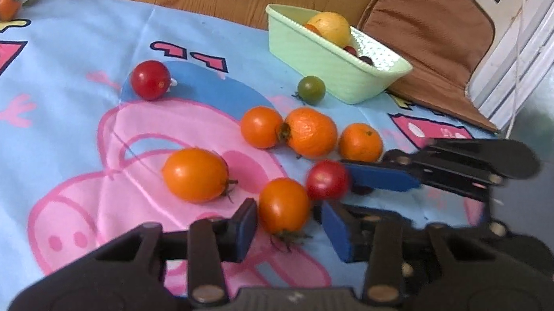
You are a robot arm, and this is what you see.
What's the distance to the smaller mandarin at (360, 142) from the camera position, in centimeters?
Approx. 22.9 cm
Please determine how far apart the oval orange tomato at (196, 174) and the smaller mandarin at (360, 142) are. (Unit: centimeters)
Approx. 13.4 cm
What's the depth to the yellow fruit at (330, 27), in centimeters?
Approx. 38.1 cm
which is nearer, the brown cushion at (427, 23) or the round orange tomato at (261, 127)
The round orange tomato
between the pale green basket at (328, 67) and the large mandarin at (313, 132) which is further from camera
The pale green basket
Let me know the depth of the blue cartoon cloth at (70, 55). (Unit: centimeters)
Approx. 19.1 cm
